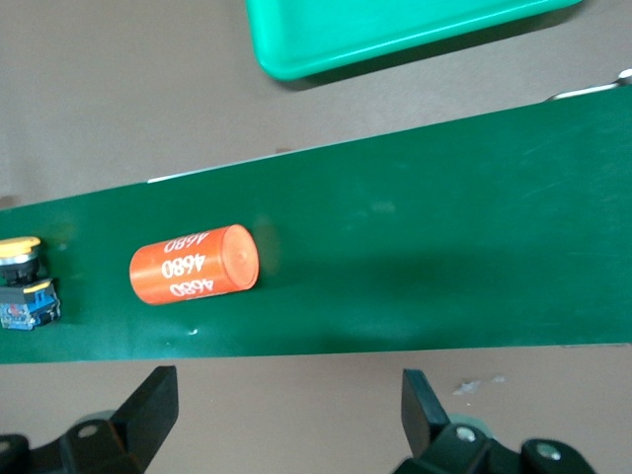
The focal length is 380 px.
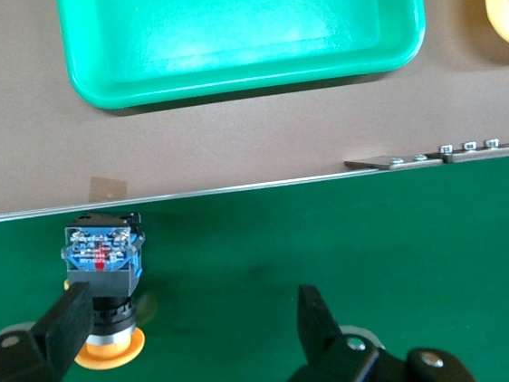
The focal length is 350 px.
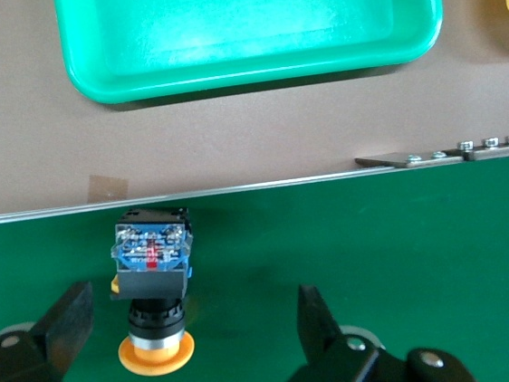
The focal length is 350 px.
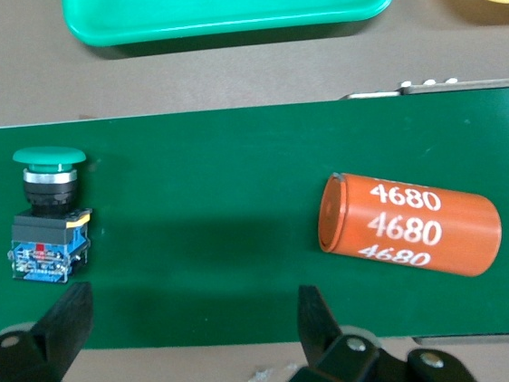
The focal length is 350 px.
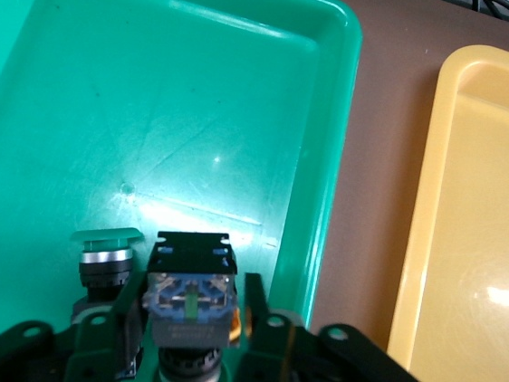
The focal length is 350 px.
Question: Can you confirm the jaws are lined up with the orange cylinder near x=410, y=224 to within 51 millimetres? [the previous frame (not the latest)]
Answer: no

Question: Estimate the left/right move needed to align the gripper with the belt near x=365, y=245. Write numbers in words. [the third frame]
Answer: right ninety-two millimetres

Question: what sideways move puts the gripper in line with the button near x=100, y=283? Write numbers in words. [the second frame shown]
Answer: left forty-eight millimetres

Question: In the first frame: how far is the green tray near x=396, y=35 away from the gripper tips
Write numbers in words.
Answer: two hundred fifty-nine millimetres

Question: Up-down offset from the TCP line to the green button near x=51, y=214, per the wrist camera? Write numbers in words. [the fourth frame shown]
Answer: up twenty-seven millimetres

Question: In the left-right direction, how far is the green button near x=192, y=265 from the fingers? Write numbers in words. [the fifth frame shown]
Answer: left one millimetre

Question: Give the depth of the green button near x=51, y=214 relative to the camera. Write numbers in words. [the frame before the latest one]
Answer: two hundred five millimetres

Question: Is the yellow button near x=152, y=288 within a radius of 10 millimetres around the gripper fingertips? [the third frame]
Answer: no

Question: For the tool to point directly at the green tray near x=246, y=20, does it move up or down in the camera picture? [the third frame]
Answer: up

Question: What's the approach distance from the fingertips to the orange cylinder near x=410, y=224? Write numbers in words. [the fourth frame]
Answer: twenty millimetres

